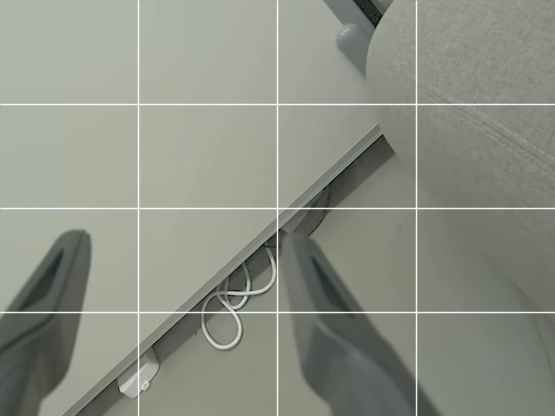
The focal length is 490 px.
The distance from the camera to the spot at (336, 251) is 822 mm.
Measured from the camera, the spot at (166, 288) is 857 mm away.
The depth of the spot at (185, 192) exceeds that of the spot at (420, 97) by 411 mm.
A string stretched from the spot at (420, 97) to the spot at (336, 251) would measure 480 mm.
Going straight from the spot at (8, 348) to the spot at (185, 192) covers 720 mm.
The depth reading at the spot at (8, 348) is 67 mm.
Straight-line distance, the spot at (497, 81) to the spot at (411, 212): 489 mm.
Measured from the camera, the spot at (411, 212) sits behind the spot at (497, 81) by 477 mm.
